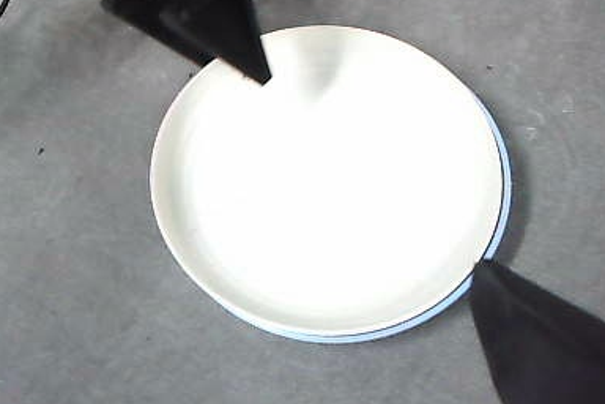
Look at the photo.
What lateral offset do the fingertips have to make up to be aligned with the white plate at pixel (x=331, y=198)? Answer in a sentence.
To line the gripper up with the white plate at pixel (x=331, y=198), it needs to move 0.074m right.

How far in front of the end effector tip, along its axis, is the white plate at pixel (x=331, y=198)? Answer in a sentence.
The approach depth from the fingertips to the white plate at pixel (x=331, y=198) is about 0.281m.

